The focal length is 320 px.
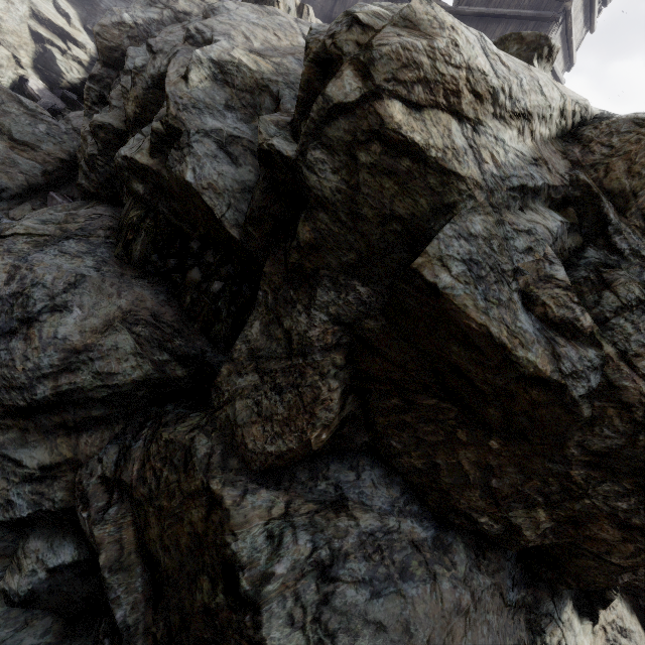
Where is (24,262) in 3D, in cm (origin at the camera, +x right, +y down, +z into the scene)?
(-319, -64, 345)

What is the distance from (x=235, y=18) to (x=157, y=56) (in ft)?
3.89

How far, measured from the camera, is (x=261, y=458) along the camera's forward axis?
251 centimetres

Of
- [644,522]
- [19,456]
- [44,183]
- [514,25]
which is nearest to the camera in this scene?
[644,522]

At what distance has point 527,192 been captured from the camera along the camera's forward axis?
2236 millimetres

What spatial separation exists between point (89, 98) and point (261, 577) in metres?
7.89

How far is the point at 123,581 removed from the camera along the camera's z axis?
261cm

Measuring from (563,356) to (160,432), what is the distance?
3.14 metres

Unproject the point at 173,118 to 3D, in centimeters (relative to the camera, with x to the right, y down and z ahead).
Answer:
(-160, -219, 347)

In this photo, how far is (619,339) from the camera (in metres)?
2.11

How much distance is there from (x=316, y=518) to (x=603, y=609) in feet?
13.4

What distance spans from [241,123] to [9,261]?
2.86 metres

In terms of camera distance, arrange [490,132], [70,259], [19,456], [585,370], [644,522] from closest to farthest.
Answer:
[585,370]
[490,132]
[644,522]
[19,456]
[70,259]

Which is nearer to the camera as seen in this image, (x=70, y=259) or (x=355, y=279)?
(x=355, y=279)

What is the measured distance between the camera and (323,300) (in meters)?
2.55

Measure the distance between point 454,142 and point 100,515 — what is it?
13.2ft

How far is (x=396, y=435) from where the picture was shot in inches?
113

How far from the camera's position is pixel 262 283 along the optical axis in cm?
293

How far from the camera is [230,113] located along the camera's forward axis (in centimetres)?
357

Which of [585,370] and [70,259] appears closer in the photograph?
[585,370]

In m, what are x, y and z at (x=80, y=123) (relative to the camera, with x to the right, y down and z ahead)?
(-7.77, -6.38, 10.34)

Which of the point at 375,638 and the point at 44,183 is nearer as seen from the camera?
the point at 375,638

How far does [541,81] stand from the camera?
7.89ft
